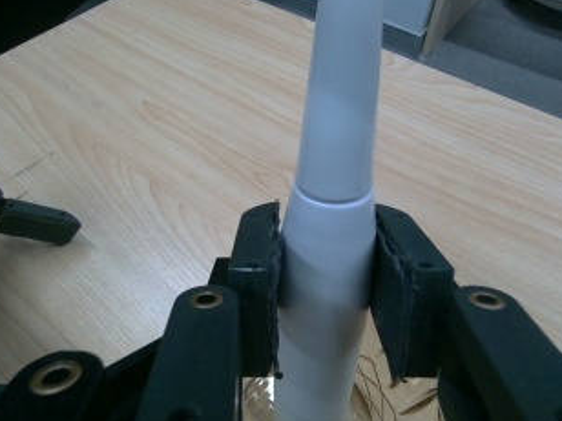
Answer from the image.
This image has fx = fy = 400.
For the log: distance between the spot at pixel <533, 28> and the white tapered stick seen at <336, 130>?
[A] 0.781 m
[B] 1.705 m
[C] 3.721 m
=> B
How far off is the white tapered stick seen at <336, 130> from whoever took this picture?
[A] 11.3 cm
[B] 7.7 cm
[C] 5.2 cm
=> B
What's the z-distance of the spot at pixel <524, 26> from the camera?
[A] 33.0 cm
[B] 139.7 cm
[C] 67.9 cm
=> B
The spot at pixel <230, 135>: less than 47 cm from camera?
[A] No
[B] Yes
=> B
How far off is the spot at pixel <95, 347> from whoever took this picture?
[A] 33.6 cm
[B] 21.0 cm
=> B
